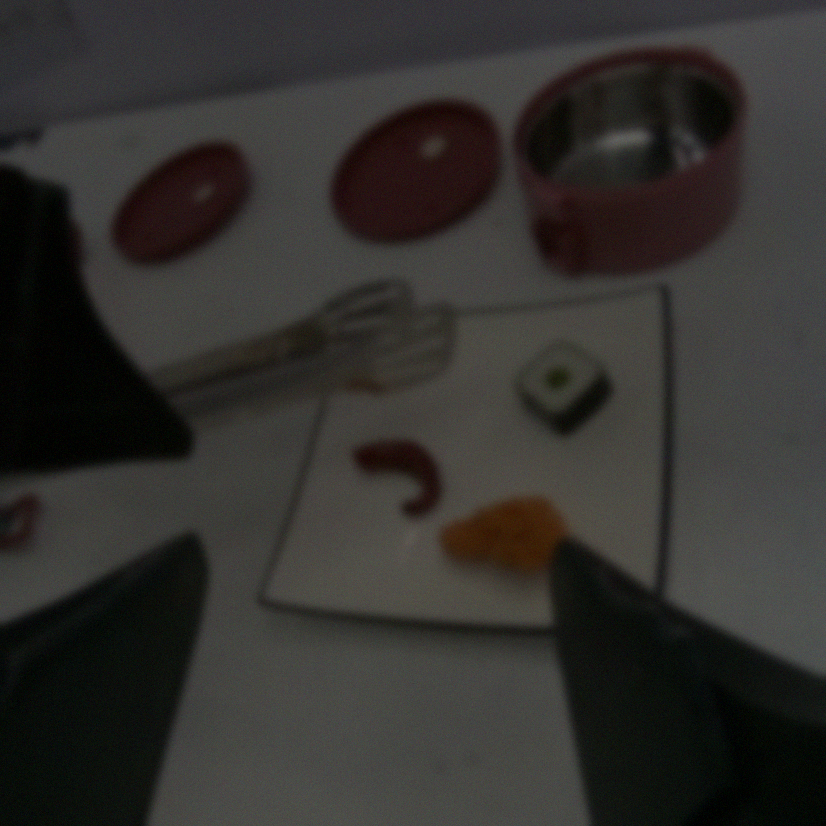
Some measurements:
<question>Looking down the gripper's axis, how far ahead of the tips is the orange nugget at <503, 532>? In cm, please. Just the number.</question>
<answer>13</answer>
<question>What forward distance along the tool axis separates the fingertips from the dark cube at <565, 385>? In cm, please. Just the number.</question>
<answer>22</answer>
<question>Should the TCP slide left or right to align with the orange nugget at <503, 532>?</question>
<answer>right</answer>
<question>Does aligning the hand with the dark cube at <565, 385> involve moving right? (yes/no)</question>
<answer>Yes.</answer>
